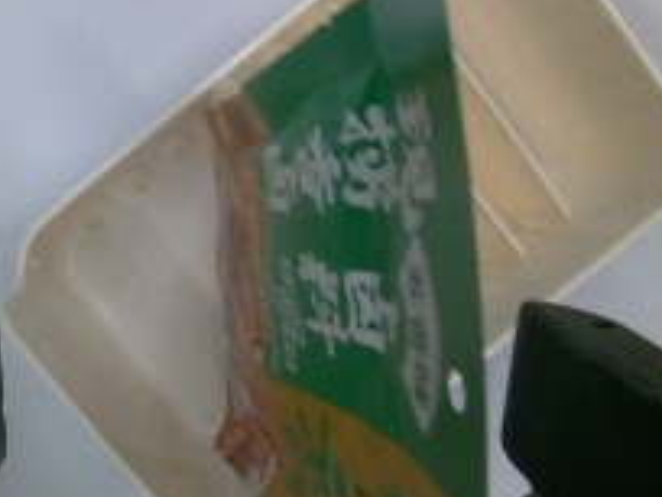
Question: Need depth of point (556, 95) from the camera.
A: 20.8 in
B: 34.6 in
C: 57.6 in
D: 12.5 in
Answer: D

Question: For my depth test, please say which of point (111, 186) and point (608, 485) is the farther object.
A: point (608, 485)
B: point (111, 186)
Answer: B

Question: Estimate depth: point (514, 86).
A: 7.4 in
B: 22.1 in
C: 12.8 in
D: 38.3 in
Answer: C

